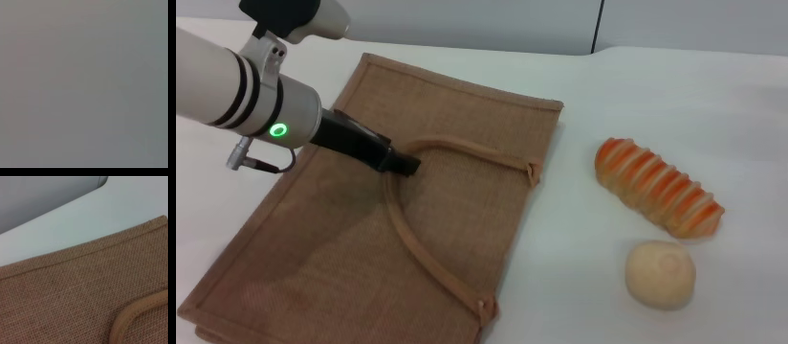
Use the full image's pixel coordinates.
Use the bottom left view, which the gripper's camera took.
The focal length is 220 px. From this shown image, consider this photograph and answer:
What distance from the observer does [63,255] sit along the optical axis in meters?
0.280

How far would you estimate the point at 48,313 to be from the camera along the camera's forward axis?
234 mm

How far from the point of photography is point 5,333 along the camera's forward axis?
21.7cm

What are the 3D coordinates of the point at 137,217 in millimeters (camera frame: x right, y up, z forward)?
(80, 65, 344)

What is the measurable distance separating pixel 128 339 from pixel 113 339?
18 mm

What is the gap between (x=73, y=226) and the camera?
1.046 ft

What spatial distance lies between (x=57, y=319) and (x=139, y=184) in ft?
0.929

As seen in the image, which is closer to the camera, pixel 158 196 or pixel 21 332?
pixel 21 332

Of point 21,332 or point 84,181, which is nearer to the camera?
point 21,332

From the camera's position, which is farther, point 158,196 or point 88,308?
point 158,196

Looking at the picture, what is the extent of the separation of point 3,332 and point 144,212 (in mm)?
263

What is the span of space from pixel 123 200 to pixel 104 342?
9.00 inches

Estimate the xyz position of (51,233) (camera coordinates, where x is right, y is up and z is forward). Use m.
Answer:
(-0.045, 0.037, 0.306)

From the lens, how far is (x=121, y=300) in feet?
0.840

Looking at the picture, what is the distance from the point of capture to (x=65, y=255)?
0.280 meters

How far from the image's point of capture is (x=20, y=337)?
0.711 ft

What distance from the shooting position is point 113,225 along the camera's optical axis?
328 millimetres
